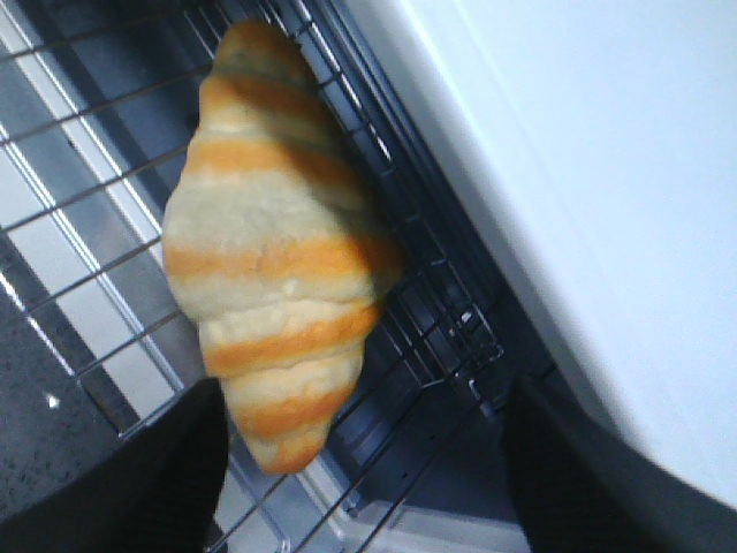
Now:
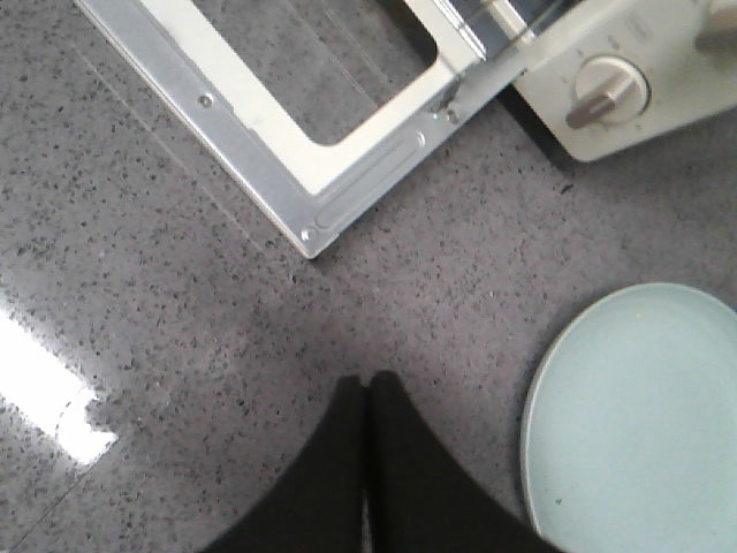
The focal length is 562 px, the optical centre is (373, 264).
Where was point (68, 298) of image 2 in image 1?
out of view
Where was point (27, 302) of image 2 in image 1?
out of view
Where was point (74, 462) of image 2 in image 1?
out of view
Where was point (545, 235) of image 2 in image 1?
out of view
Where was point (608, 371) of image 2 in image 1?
out of view
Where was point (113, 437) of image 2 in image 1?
out of view
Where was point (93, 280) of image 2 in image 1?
out of view
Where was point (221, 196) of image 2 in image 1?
out of view
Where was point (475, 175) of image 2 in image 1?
out of view
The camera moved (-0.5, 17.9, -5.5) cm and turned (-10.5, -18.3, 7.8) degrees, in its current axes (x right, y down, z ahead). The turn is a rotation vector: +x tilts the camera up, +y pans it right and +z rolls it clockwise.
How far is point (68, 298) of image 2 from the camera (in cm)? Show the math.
Match in image 1: out of view, so can't triangulate
Depth ≈ 25.4 cm
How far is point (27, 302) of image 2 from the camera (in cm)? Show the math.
Match in image 1: out of view, so can't triangulate
Depth ≈ 24.8 cm
